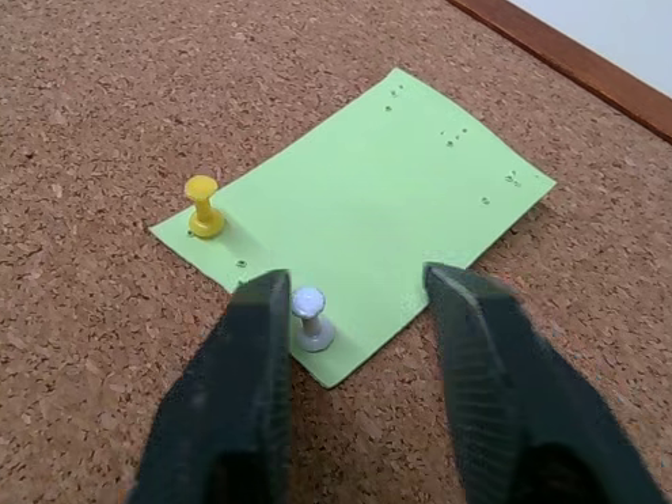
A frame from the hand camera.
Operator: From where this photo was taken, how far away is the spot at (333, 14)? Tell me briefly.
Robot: Close to 6.9 in.
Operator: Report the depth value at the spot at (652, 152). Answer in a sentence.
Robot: I'd say 6.1 in.
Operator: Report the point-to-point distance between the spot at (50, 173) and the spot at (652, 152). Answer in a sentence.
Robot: The distance is about 6.3 in.
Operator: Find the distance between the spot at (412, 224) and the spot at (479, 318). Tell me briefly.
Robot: Straight line: 2.0 in.
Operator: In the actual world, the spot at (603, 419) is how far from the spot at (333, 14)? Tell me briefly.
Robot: Roughly 6.0 in.
